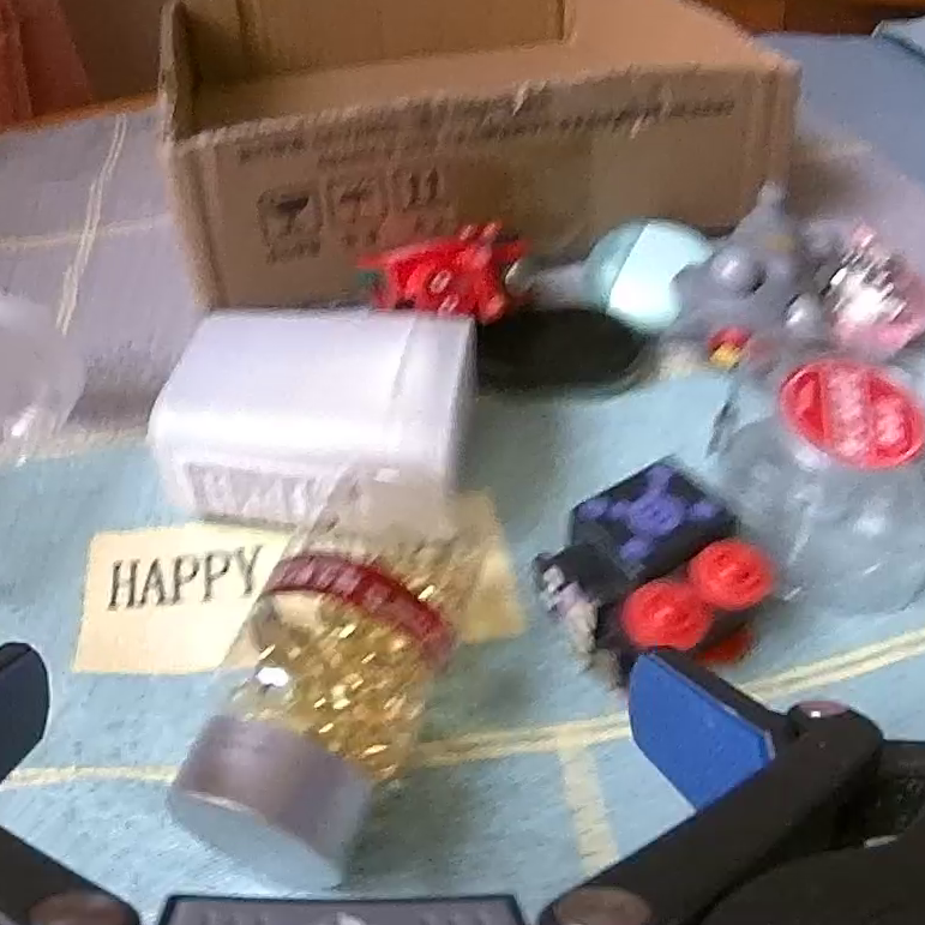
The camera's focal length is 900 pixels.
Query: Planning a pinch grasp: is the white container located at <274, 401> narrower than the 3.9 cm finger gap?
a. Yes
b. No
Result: b
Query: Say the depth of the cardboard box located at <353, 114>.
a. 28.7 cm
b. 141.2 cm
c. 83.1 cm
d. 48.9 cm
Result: a
